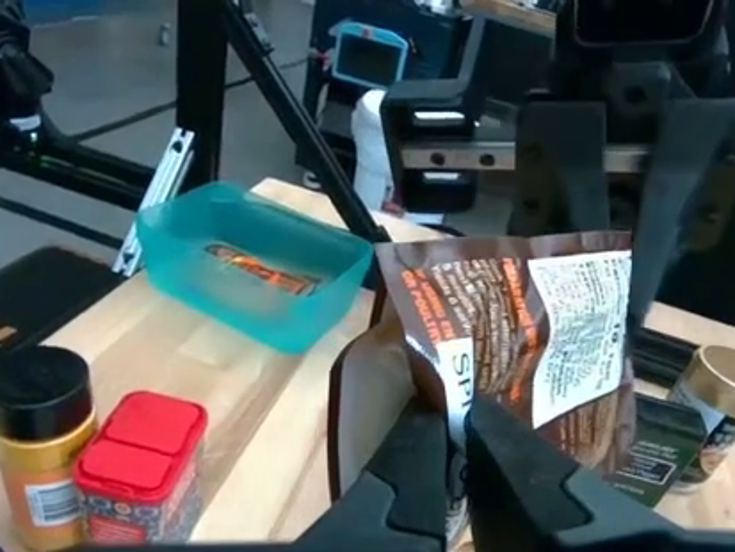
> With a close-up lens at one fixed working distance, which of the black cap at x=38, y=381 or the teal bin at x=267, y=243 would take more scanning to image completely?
The teal bin
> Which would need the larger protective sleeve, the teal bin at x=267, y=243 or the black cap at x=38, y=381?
The teal bin
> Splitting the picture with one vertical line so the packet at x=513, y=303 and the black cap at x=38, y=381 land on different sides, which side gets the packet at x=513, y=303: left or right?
Right
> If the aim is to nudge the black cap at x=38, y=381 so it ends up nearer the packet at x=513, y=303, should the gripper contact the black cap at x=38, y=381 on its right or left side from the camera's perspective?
Left
